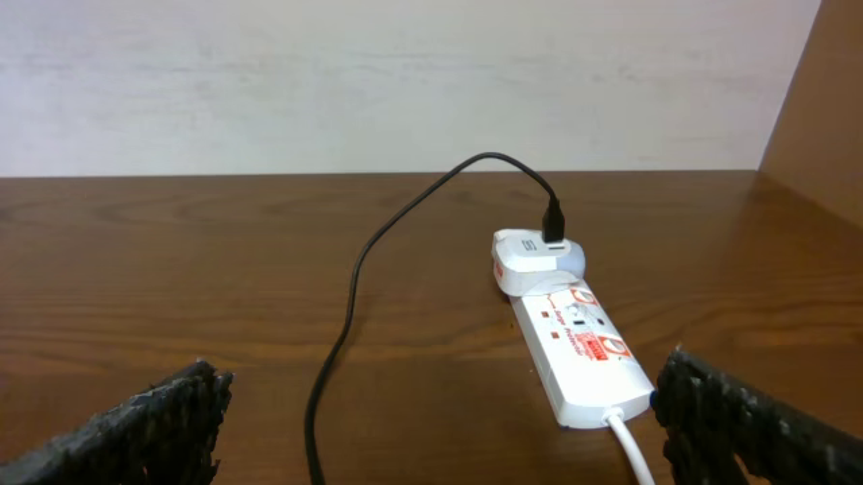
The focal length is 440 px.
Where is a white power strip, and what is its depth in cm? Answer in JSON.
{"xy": [598, 384], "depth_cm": 26.9}
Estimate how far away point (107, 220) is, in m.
0.489
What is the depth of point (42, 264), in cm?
41.4
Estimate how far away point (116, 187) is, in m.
0.560
